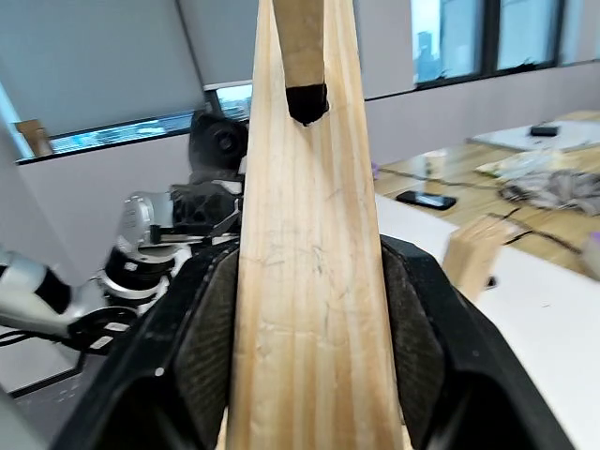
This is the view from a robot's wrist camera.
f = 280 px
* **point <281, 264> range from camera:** 8.1 centimeters
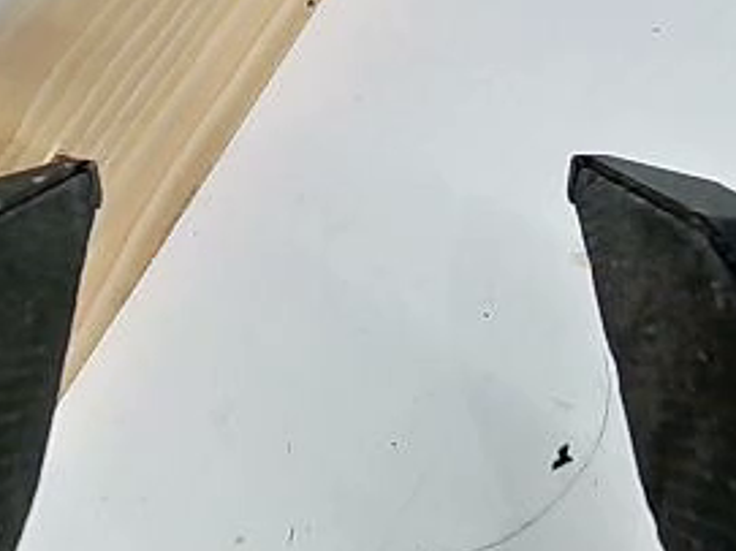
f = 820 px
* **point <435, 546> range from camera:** 15.3 centimeters
